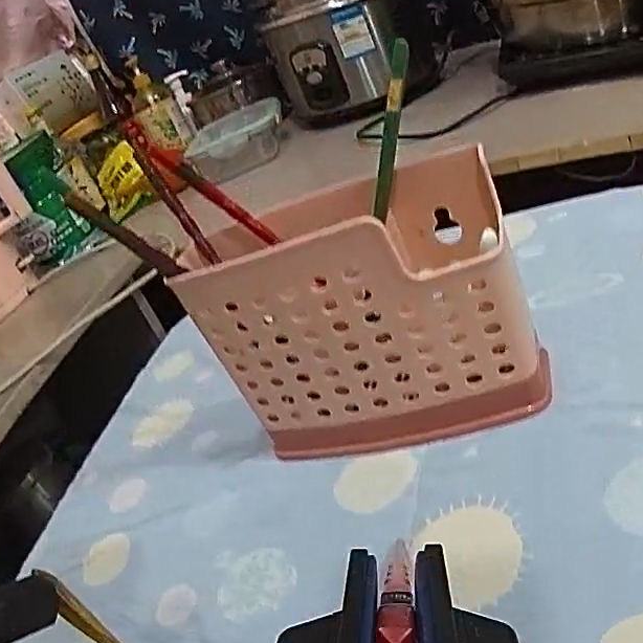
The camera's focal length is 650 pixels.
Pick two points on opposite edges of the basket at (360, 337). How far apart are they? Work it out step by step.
Actual span ≈ 15.9 cm
Edges: (318, 193), (397, 447)
Span in pixels = √((397 − 318)² + (447 − 193)²) = 266 px
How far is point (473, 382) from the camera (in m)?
0.366
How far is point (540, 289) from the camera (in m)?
0.462
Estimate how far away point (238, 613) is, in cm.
33.9
